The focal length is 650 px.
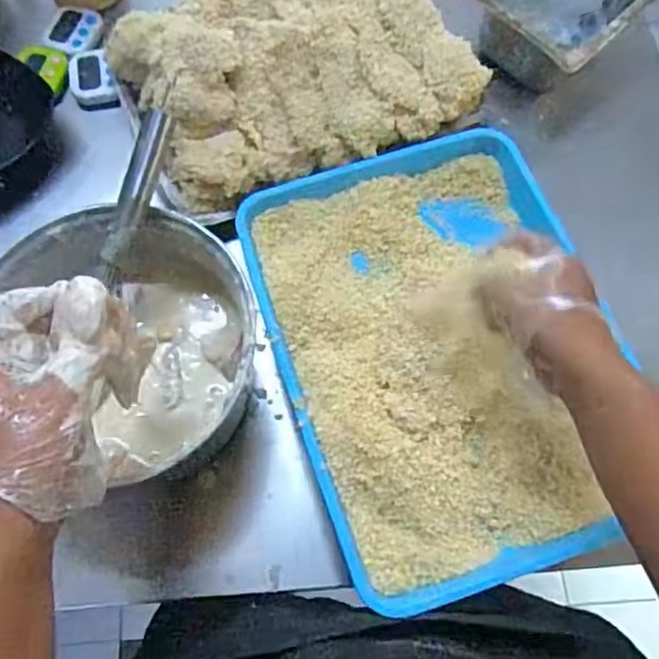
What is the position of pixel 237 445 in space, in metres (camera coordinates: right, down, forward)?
(-0.087, 0.110, 0.615)

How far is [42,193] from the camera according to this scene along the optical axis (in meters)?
0.75

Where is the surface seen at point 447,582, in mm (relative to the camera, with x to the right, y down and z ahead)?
(95, 205, 533)

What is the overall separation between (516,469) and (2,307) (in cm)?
43.3

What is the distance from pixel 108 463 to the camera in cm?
54.1

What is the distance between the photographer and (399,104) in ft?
2.14

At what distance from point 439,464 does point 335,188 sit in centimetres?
29.6

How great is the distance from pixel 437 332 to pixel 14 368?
367mm

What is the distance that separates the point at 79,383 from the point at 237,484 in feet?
0.91

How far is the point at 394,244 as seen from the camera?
2.158 ft

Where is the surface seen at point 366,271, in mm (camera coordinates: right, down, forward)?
(37, -59, 653)

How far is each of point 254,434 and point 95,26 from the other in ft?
1.75

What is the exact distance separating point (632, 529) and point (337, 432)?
0.24 m

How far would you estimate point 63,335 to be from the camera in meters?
0.38

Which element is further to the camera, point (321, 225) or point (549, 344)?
point (321, 225)

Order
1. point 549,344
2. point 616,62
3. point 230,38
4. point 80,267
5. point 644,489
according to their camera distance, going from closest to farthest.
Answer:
point 644,489 → point 549,344 → point 80,267 → point 230,38 → point 616,62

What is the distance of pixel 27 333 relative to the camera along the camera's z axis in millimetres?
375

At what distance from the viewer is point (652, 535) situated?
0.41 meters

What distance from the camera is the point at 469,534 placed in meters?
0.56

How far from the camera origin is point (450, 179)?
694mm

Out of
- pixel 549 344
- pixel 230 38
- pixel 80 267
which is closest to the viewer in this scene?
pixel 549 344

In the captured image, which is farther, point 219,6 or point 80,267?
point 219,6

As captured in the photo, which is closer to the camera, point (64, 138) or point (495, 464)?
point (495, 464)
